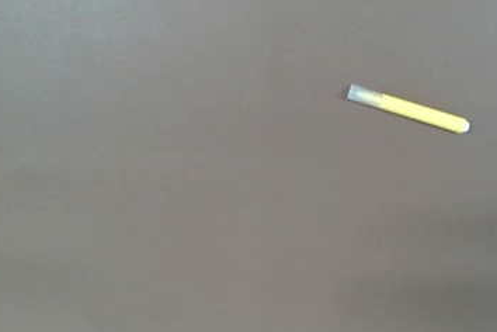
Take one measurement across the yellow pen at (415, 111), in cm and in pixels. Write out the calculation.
True span: about 13.5 cm
Edge pixels: (348, 90), (469, 128)
Apparent span = sqrt((469 - 348)^2 + (128 - 90)^2) = 127 px
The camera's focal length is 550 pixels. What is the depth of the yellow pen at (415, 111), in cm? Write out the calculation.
Distance from the camera = focal length * true span / apparent span = 550 * 13.5 / 127 = 58.5 cm
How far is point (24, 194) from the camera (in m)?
0.614
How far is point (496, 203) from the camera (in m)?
0.595
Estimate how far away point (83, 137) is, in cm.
59.9
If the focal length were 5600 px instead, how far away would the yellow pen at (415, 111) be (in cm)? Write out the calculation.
Distance from the camera = focal length * true span / apparent span = 5600 * 13.5 / 127 = 595.3 cm
